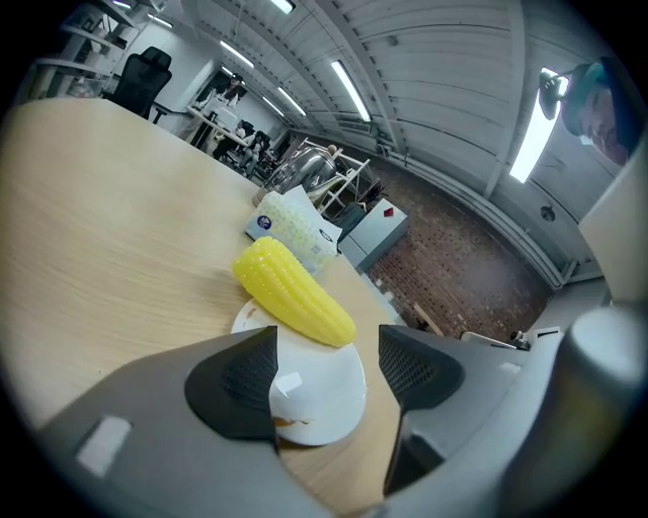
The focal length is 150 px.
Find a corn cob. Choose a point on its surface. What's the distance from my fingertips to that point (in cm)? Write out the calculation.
Where the fingertips would meet: at (337, 327), depth ≈ 11.0 cm
Corn cob: at (292, 290), depth ≈ 11.8 cm
Forward = object depth - fingertip depth = 11.8 - 11.0 = 0.8 cm
Right of the fingertips ≈ -3.6 cm
Down from the fingertips ≈ -2.6 cm
Straight-line distance = √(forward² + right² + down²) = √(0.8² + (-3.6)² + (-2.6)²) = 4.5 cm
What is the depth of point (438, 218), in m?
2.262
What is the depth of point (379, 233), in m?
2.217
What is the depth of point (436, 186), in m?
2.350
